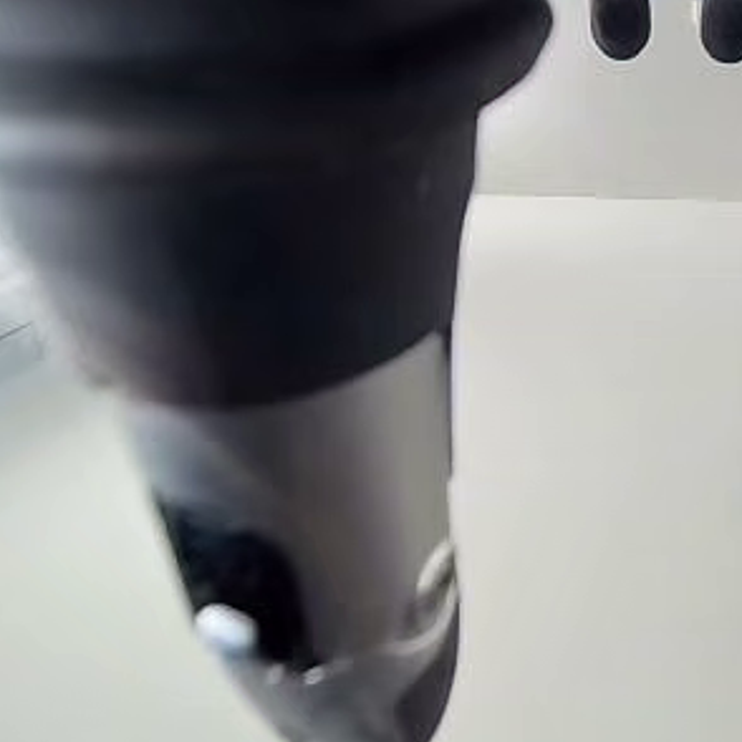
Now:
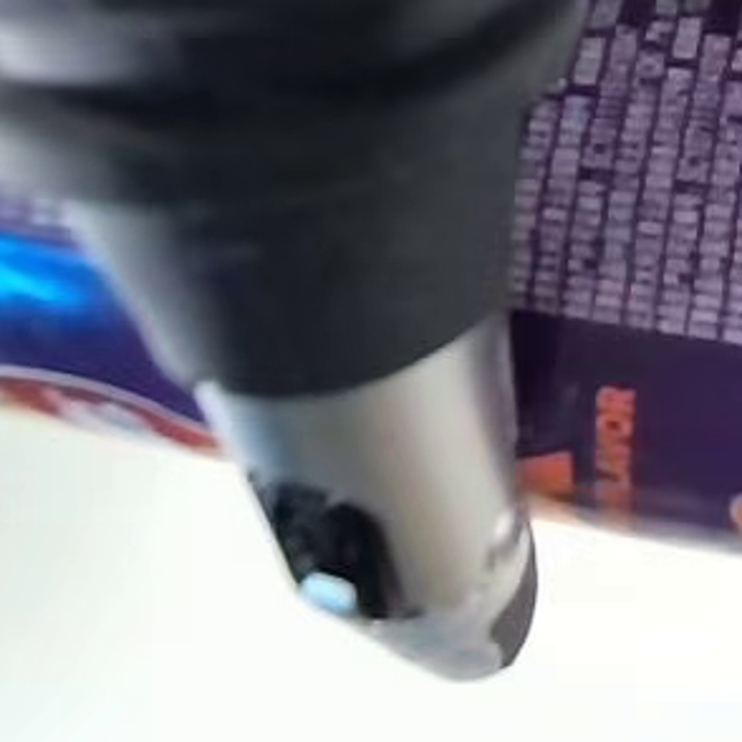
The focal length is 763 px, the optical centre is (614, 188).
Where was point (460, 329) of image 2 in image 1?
on the gripper
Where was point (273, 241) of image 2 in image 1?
on the gripper
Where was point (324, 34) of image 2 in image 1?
on the gripper
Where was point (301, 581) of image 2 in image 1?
on the gripper
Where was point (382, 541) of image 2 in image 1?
on the gripper
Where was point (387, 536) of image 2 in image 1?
on the gripper
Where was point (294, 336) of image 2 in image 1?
on the gripper
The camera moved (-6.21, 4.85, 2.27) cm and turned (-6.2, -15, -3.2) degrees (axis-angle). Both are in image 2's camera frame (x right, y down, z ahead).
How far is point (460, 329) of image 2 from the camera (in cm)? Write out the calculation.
Match in image 1: it moves with the camera, so can't triangulate
Depth ≈ 6.8 cm
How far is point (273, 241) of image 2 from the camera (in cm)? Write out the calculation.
Match in image 1: it moves with the camera, so can't triangulate
Depth ≈ 5.8 cm
